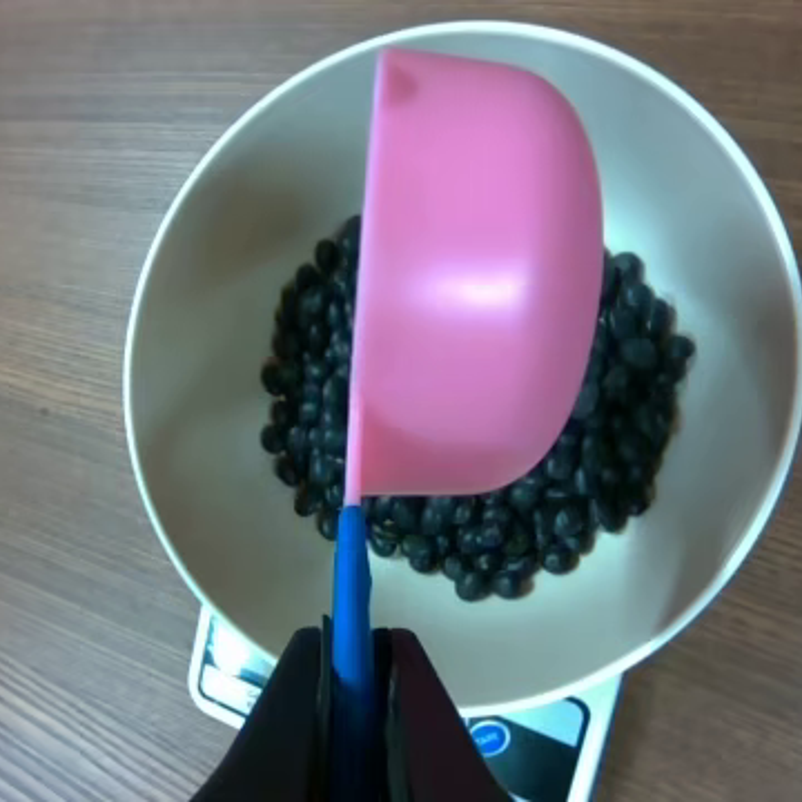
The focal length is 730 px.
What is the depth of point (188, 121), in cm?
33.3
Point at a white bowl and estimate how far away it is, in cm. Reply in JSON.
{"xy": [268, 197], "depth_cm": 22.2}
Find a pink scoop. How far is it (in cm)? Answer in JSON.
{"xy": [482, 235], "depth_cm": 10.0}
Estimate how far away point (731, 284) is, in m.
0.173
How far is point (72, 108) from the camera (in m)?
0.361
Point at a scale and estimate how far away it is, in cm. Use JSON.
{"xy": [540, 742], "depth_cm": 23.3}
